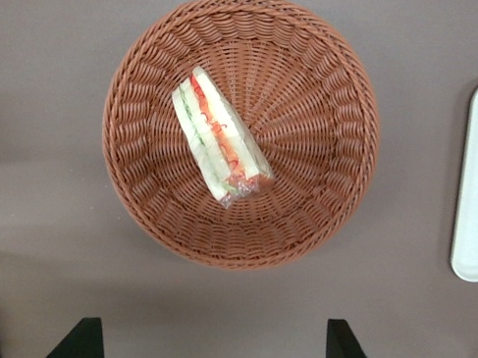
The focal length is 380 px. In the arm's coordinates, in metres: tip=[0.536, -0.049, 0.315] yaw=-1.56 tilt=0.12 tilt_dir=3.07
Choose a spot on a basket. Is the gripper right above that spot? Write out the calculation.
Basket: pixel (322, 208)
Going straight down, the gripper lands at: (233, 201)
Error right in the picture: about 0.101 m
Error up in the picture: about -0.038 m
Picture right, in the arm's axes = (cos(yaw), sin(yaw)) = (cos(-1.56), sin(-1.56)) = (0.011, -1.000)
Picture up, in the arm's axes = (-sin(yaw), cos(yaw)) = (1.000, 0.011)
Move = error right * picture right + error up * picture up = 0.101 * (0.011, -1.000) + (-0.038) * (1.000, 0.011) = (-0.037, -0.101) m
Target = tip + move = (0.536, -0.049) + (-0.037, -0.101) = (0.499, -0.150) m
Length of the move = sqrt((-0.037)^2 + (-0.101)^2) = 0.108 m
Lined up (within 0.02 m)? 0.108 >= 0.02, so no
